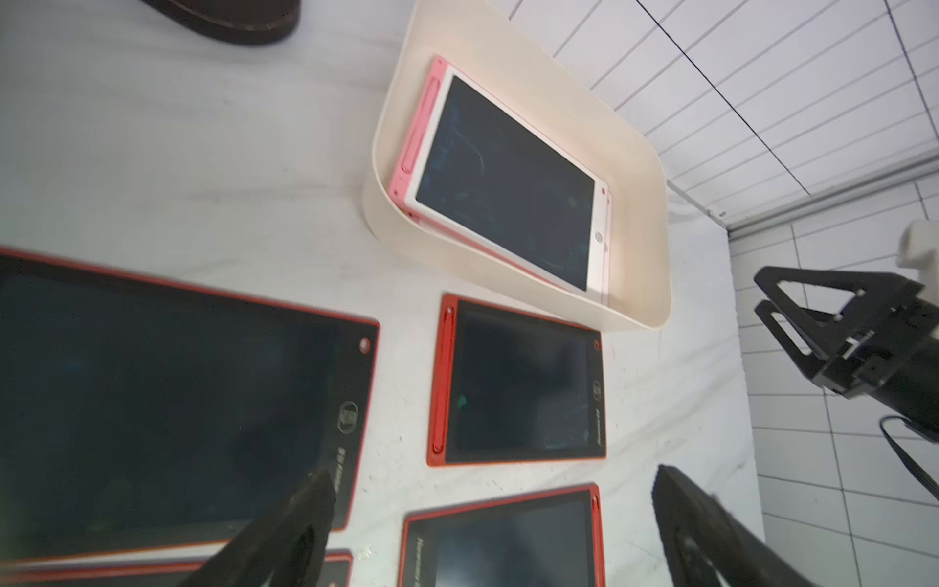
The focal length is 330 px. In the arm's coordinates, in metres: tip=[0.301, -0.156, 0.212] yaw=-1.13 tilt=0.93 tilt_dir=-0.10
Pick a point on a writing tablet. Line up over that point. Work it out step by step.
Writing tablet: pixel (516, 400)
Going straight down, the gripper lands at: (341, 430)
Offset right in the image ≈ 0.164 m
Offset up in the image ≈ 0.019 m
Image right, in the arm's axes = (cos(yaw), sin(yaw)) = (cos(-1.13), sin(-1.13)) = (0.427, -0.904)
Image up, in the arm's axes = (-sin(yaw), cos(yaw)) = (0.904, 0.427)
Move = offset right × image right + offset up × image up = 0.164 × (0.427, -0.904) + 0.019 × (0.904, 0.427) = (0.087, -0.140) m
New position = tip + move = (0.301, -0.156) + (0.087, -0.140) = (0.388, -0.296) m
Distance to move = √(0.087² + (-0.140)²) = 0.165 m
Lined up already (within 0.02 m)? 0.165 ≥ 0.02, so no
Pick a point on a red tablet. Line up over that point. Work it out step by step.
Red tablet: pixel (526, 539)
Going straight down, the gripper lands at: (341, 430)
Offset right in the image ≈ 0.174 m
Offset up in the image ≈ -0.098 m
Image right, in the arm's axes = (cos(yaw), sin(yaw)) = (cos(-1.13), sin(-1.13)) = (0.427, -0.904)
Image up, in the arm's axes = (-sin(yaw), cos(yaw)) = (0.904, 0.427)
Move = offset right × image right + offset up × image up = 0.174 × (0.427, -0.904) + (-0.098) × (0.904, 0.427) = (-0.014, -0.199) m
New position = tip + move = (0.301, -0.156) + (-0.014, -0.199) = (0.287, -0.355) m
Distance to move = √((-0.014)² + (-0.199)²) = 0.199 m
Lined up already (within 0.02 m)? 0.199 ≥ 0.02, so no
